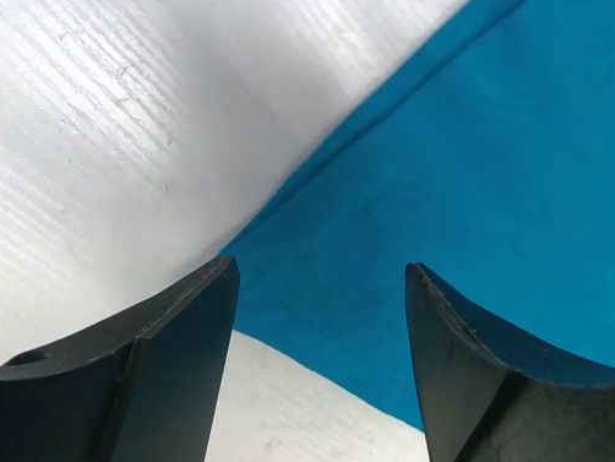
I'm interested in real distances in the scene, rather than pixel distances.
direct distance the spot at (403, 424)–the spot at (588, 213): 12.4 cm
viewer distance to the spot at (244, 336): 19.3 cm
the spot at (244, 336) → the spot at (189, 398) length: 8.5 cm
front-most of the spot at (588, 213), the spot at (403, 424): the spot at (588, 213)
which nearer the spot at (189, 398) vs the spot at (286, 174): the spot at (189, 398)
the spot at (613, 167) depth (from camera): 17.4 cm
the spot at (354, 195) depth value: 17.1 cm
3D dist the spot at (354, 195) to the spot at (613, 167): 9.9 cm
